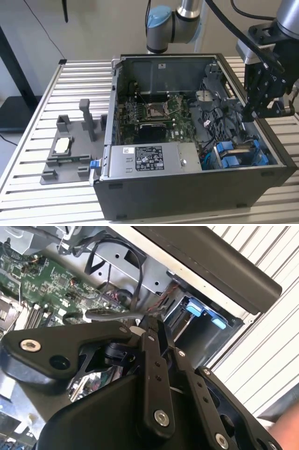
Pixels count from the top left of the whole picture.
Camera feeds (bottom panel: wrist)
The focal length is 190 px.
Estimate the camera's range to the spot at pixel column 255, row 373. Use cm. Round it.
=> 41
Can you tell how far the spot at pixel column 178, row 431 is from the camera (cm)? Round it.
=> 7
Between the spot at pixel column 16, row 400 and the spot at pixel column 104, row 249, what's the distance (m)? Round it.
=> 0.21
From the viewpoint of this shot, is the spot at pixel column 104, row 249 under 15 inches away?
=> Yes
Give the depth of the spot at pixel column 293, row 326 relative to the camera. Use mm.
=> 364
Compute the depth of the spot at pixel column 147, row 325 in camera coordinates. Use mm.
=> 144
